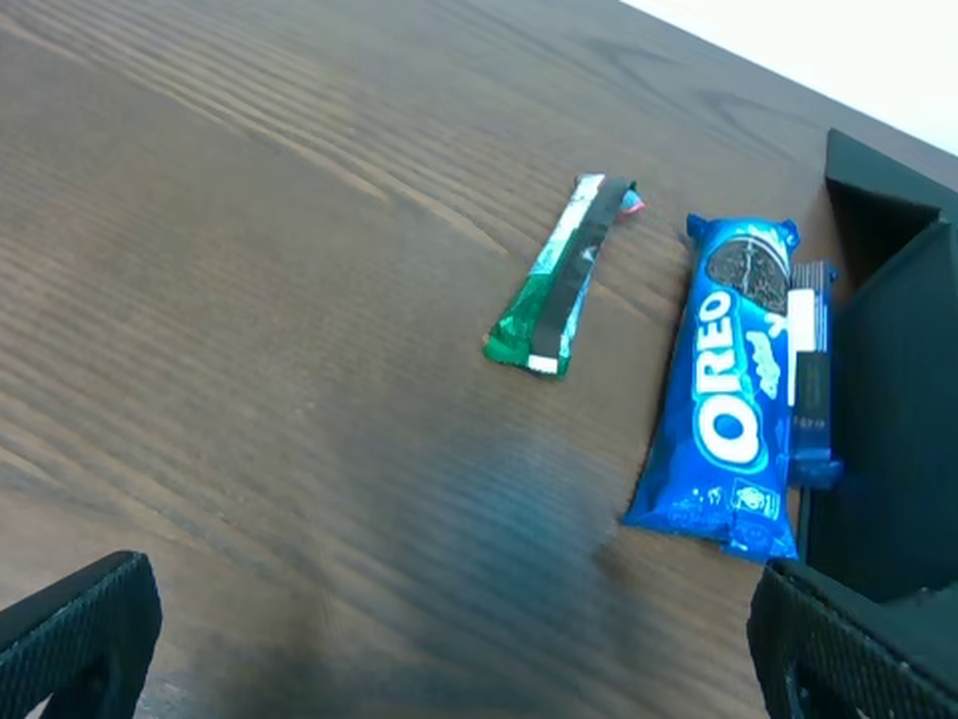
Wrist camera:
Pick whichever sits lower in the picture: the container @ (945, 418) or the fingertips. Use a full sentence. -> The fingertips are lower in the picture.
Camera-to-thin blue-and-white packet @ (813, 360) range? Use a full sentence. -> The depth at the thin blue-and-white packet @ (813, 360) is 0.278 m.
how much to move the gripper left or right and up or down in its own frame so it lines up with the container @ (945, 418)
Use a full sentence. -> To line the gripper up with the container @ (945, 418) in its own frame, it should move 0.173 m right and 0.044 m down.
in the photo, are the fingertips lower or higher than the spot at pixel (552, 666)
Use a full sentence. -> The fingertips are higher in the photo.
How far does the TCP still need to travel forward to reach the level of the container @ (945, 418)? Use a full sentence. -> The approach-axis offset between the TCP and the container @ (945, 418) is 0.122 m.
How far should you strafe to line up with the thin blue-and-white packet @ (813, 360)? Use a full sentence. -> The left-right offset of the thin blue-and-white packet @ (813, 360) with respect to the end effector is 0.157 m right.
